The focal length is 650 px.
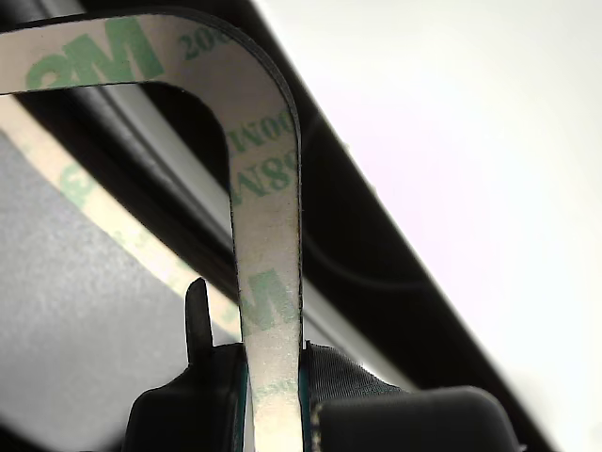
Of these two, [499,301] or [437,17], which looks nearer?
[437,17]

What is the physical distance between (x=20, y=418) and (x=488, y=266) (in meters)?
0.227

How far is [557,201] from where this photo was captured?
0.262 metres

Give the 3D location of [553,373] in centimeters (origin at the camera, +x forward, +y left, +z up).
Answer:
(33.5, -13.6, -7.5)

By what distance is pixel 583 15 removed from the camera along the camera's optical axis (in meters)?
0.212

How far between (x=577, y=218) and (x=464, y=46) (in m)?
0.107

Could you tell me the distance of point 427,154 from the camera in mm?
233

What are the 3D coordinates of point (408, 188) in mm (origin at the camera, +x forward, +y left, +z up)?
(240, -36, 19)

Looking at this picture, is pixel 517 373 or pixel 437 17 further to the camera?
pixel 517 373

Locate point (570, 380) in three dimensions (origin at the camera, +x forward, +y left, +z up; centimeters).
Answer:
(34.5, -15.2, -8.2)

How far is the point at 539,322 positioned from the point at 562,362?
0.150 ft

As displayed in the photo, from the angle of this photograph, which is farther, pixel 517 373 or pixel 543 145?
pixel 517 373

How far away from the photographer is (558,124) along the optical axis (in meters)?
0.238

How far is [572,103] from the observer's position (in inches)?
9.21

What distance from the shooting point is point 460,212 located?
252mm

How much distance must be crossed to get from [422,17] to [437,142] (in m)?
0.050

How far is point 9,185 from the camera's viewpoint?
0.202 metres

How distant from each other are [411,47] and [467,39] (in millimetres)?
21

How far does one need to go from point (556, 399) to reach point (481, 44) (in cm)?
23.4

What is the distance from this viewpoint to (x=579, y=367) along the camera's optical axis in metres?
0.340

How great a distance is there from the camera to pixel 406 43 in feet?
0.675
